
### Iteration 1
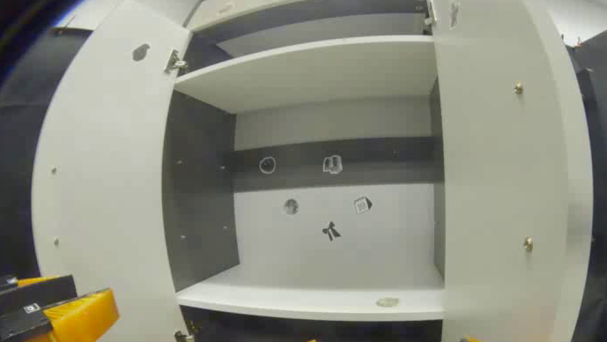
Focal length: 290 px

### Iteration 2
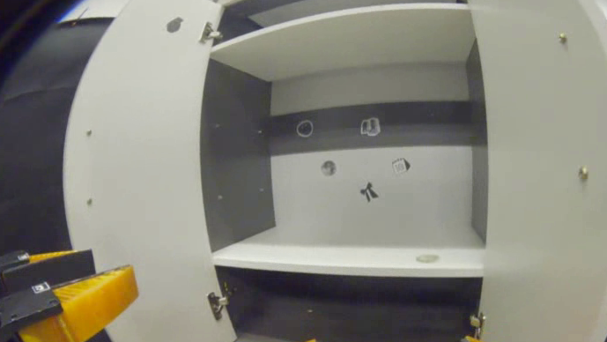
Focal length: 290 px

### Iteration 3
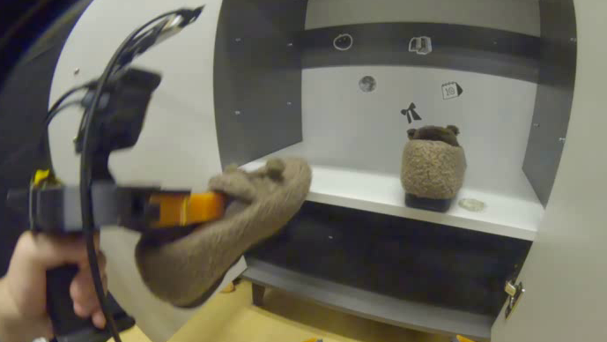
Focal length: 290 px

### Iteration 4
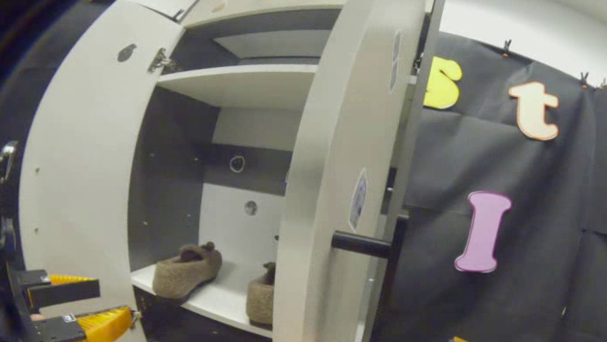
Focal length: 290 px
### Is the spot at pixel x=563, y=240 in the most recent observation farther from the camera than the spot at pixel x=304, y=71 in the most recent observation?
yes

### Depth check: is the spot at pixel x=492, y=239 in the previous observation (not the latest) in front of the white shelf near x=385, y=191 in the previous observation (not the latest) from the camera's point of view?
no

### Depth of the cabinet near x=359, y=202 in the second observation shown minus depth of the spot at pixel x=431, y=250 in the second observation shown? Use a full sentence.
The distance from the camera to the cabinet near x=359, y=202 in the second observation shown exceeds that to the spot at pixel x=431, y=250 in the second observation shown by 26.1 cm.

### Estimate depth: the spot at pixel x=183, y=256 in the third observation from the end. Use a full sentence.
The estimated depth of the spot at pixel x=183, y=256 in the third observation from the end from the camera is 40.9 cm.

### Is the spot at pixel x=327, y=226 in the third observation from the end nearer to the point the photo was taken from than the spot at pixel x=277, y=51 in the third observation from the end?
no

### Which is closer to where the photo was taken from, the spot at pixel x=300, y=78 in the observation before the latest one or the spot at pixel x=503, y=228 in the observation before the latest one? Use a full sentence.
Between the spot at pixel x=300, y=78 in the observation before the latest one and the spot at pixel x=503, y=228 in the observation before the latest one, the one closer to the camera is the spot at pixel x=503, y=228 in the observation before the latest one.

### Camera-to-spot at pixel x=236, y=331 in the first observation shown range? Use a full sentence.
Relative to the camera, the spot at pixel x=236, y=331 in the first observation shown sits at a depth of 56.2 cm.

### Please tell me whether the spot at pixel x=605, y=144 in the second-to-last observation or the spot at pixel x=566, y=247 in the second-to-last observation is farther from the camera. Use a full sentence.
Seen from the camera, of the spot at pixel x=605, y=144 in the second-to-last observation and the spot at pixel x=566, y=247 in the second-to-last observation the further one is the spot at pixel x=566, y=247 in the second-to-last observation.

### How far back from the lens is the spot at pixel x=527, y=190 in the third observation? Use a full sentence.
The spot at pixel x=527, y=190 in the third observation sits 31.8 cm from the camera.

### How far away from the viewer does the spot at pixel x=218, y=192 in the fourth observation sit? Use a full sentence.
The distance from the camera to the spot at pixel x=218, y=192 in the fourth observation is 74.6 cm.

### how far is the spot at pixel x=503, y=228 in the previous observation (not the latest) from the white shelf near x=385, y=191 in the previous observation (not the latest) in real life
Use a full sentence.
The distance separating the white shelf near x=385, y=191 in the previous observation (not the latest) and the spot at pixel x=503, y=228 in the previous observation (not the latest) is roughly 15.2 cm.

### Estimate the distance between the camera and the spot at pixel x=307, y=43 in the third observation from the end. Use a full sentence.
From the lens, the spot at pixel x=307, y=43 in the third observation from the end is about 52.3 cm away.

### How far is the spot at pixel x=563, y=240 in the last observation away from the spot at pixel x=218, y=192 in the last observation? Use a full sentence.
The distance from the spot at pixel x=563, y=240 in the last observation to the spot at pixel x=218, y=192 in the last observation is 102.6 cm.

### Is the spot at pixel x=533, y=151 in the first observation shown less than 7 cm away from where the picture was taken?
no

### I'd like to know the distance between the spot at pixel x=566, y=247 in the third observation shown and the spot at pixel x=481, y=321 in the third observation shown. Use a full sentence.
The estimated distance from the spot at pixel x=481, y=321 in the third observation shown to the spot at pixel x=566, y=247 in the third observation shown is 22.8 cm.

